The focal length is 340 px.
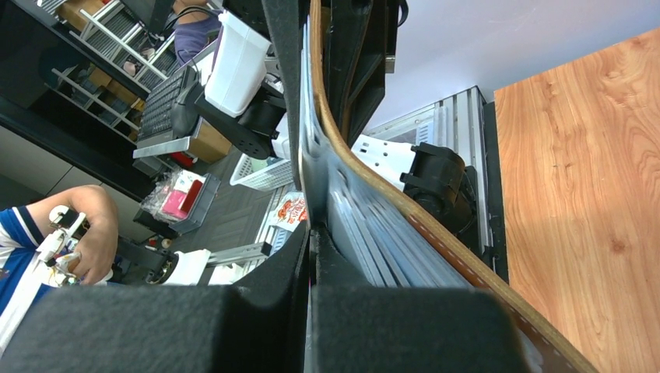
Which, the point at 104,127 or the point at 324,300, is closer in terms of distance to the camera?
the point at 324,300

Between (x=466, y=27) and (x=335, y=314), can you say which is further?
(x=466, y=27)

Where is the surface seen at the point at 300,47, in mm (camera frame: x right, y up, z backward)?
(-12, 60, -148)

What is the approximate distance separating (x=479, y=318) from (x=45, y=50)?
5055 mm

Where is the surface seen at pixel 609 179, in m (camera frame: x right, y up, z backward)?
(0.353, 0.006, -0.413)

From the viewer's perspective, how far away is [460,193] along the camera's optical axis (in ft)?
1.55

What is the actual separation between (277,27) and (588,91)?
55.5cm

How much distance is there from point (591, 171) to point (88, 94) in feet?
16.03

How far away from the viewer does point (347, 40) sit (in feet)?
0.48

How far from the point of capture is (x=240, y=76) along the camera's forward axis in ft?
1.21

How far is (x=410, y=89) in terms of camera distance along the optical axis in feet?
2.35

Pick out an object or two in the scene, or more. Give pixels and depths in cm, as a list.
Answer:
- credit card (305, 155): 11.9 cm

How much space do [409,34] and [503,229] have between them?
387mm

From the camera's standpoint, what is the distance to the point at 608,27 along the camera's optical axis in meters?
0.53

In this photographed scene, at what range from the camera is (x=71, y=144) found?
373.2cm

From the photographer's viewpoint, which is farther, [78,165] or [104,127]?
[104,127]

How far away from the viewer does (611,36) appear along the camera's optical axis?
0.54 meters

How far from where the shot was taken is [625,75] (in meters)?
0.48
